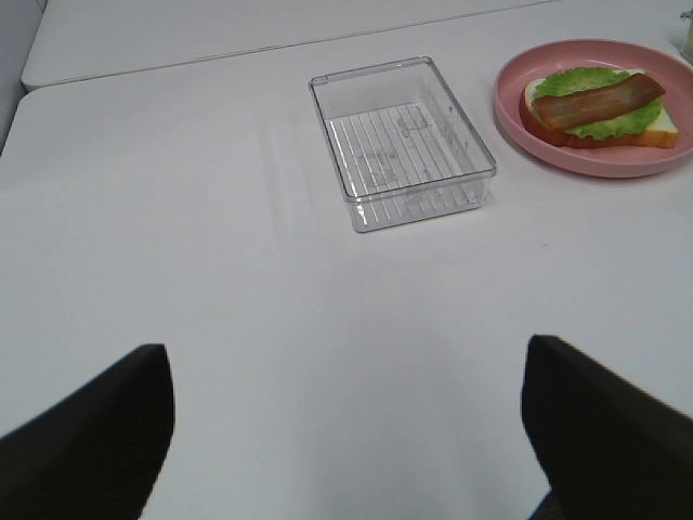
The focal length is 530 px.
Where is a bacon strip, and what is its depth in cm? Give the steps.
Location: (561, 113)
Opposite edges: (540, 116), (661, 86)
Span in the image = sqrt((661 - 540)**2 + (116 - 86)**2) = 125 px
Actual span ~ 12.3 cm
Distance from the camera = focal length * actual span / span in the image = 530 * 12.3 / 125 = 52.2 cm
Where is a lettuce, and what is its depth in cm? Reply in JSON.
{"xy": [566, 81], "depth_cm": 56.1}
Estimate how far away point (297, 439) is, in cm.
35.9
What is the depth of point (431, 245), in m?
0.464
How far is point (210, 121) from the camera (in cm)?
60.1
